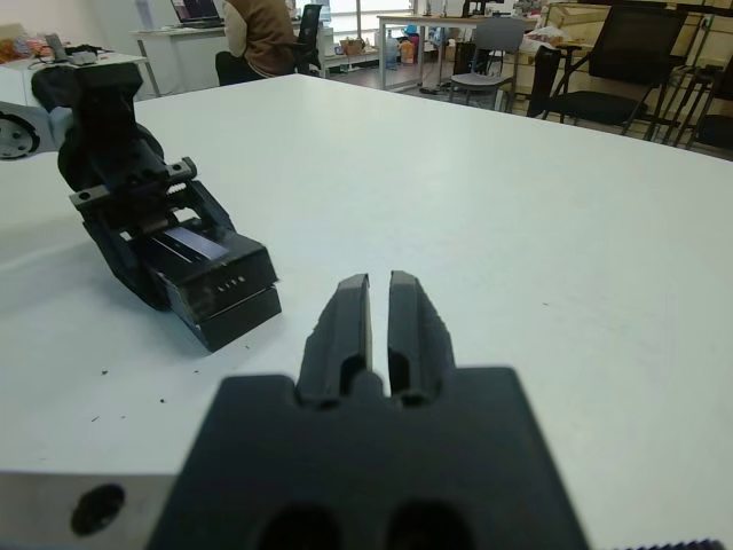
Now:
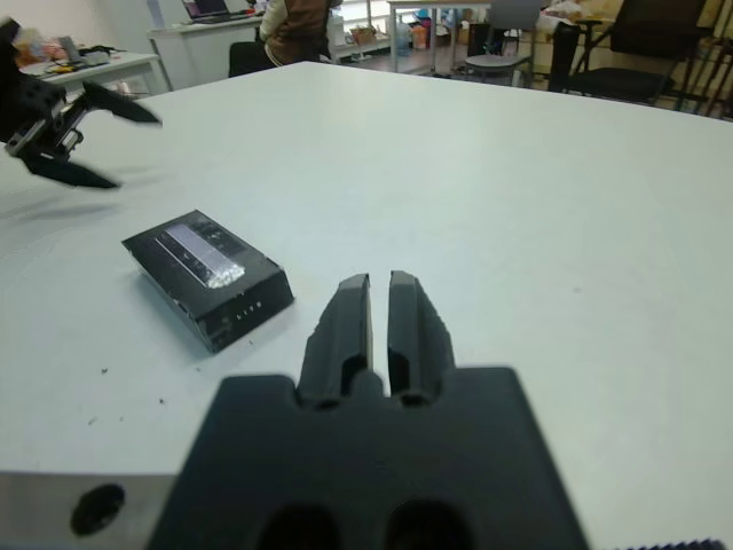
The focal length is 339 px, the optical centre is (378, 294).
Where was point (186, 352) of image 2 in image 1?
[182, 355]
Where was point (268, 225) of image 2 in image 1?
[260, 235]
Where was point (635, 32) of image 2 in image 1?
[612, 58]
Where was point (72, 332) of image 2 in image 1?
[68, 334]
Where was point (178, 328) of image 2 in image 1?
[173, 332]
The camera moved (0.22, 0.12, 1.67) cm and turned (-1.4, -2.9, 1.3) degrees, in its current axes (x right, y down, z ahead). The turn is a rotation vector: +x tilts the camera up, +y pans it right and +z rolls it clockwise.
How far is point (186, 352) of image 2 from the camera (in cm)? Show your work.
Same point in image 1: (182, 355)
Lens distortion: small
With the camera's turn undone = (182, 355) rotated by (1.4, 2.9, -1.3) degrees = (206, 349)
Disparity in x = 206 - 186 = 20 px
Pixels from centre = 206 - 378 = -172 px
Depth = (focal length × move right - pixels from centre × move ahead) / disparity = (339 × 0.22 - (-172) × 1.67) / 20 = (74.58 - (-287.24)) / 20 = 361.82 / 20 = 18.1 cm
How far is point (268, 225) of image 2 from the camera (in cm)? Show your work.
Same point in image 1: (260, 235)
Lens distortion: small
With the camera's turn undone = (260, 235) rotated by (1.4, 2.9, -1.3) degrees = (277, 230)
Disparity in x = 277 - 268 = 9 px, too small to triangulate
Depth ≈ 28.4 cm
